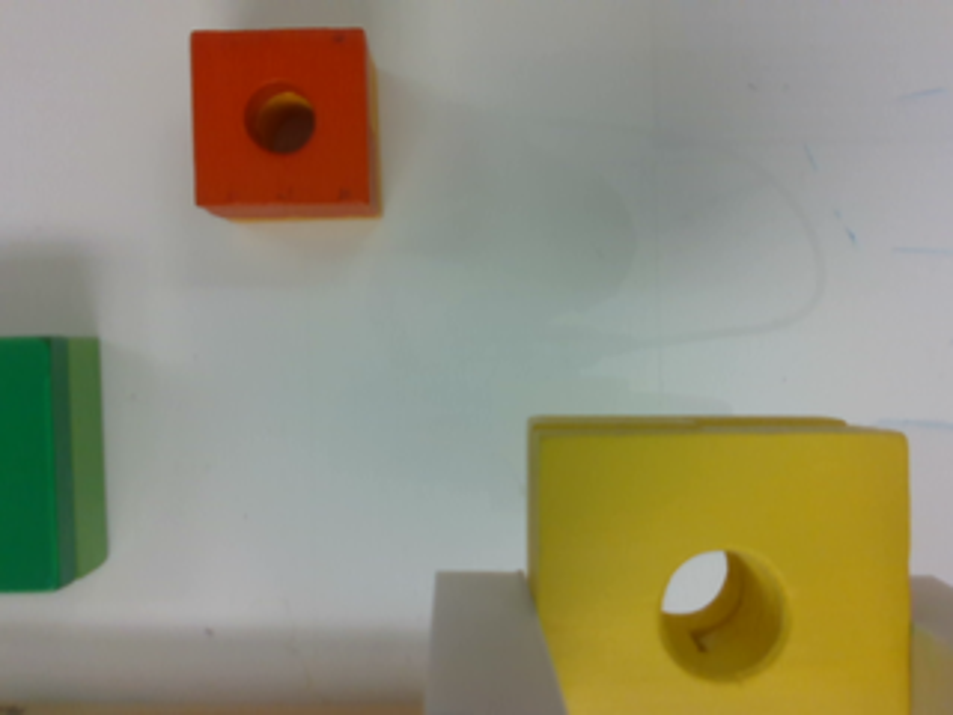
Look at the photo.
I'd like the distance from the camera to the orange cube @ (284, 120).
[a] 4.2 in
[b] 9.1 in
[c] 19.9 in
b
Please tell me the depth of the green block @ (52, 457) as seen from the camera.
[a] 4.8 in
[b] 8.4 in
b
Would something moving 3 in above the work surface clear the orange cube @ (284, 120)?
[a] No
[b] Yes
b
